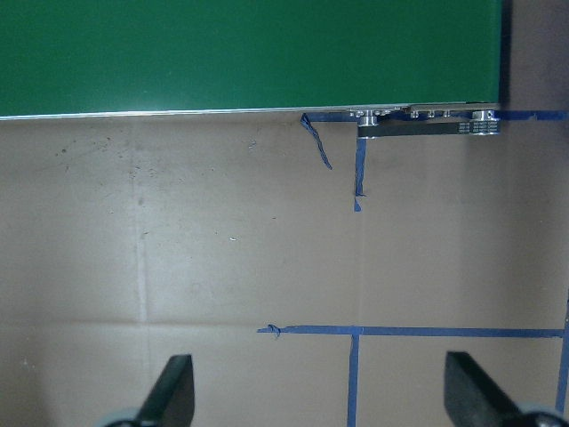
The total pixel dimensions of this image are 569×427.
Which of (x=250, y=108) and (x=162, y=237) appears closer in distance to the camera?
(x=250, y=108)

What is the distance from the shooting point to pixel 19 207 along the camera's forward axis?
18.37 inches

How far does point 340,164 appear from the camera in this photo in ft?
1.459

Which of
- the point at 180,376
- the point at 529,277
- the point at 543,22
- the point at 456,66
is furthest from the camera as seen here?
the point at 529,277

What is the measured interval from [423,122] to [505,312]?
9.58 inches

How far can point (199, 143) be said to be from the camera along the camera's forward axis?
447mm

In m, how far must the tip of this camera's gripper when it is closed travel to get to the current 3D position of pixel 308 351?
0.335

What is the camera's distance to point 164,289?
474 millimetres

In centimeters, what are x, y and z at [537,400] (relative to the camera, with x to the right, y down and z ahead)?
(29.3, 21.6, 47.7)

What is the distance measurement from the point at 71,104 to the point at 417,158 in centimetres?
34.6

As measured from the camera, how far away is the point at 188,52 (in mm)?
370

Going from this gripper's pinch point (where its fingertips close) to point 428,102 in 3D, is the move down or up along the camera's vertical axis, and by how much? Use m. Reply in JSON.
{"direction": "up", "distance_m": 0.156}

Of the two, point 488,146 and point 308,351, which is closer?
point 488,146

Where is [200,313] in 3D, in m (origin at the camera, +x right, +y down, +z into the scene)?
(-0.099, 0.114, 0.477)

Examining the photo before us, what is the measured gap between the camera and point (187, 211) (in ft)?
1.508

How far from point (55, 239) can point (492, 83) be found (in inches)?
18.86

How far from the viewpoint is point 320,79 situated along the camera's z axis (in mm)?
366

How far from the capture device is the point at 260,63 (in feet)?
1.206

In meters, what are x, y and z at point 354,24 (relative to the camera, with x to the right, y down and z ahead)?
(0.060, -0.166, 0.360)

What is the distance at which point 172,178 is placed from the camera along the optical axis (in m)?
0.454

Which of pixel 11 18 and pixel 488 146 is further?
pixel 488 146

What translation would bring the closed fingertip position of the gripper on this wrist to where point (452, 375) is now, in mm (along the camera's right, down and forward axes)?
(44, -4, -22)

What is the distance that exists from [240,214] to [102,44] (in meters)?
0.211

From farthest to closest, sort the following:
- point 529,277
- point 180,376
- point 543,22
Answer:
point 529,277
point 543,22
point 180,376

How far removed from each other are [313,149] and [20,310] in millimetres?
391

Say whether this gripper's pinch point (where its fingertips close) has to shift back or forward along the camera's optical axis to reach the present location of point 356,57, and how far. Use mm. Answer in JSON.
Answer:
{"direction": "forward", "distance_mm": 203}

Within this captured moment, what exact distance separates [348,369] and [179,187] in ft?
0.936
